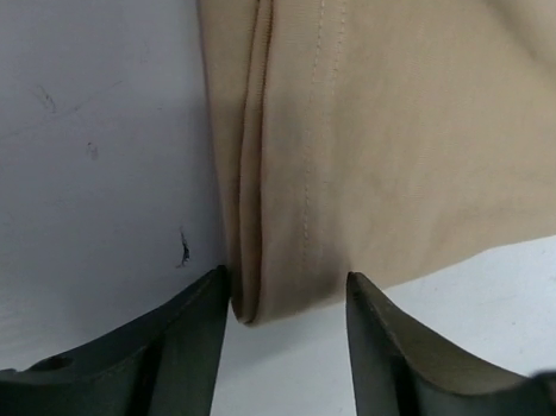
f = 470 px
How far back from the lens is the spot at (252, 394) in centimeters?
about 18.5 centimetres
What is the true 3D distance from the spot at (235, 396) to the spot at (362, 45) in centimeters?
about 13.6 centimetres
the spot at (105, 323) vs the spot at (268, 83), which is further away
the spot at (105, 323)
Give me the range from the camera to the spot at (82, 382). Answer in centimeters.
about 5.9 centimetres
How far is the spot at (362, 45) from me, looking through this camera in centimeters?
about 13.1 centimetres
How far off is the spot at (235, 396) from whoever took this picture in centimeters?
about 18.1 centimetres
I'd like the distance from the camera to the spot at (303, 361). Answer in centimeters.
about 19.0 centimetres
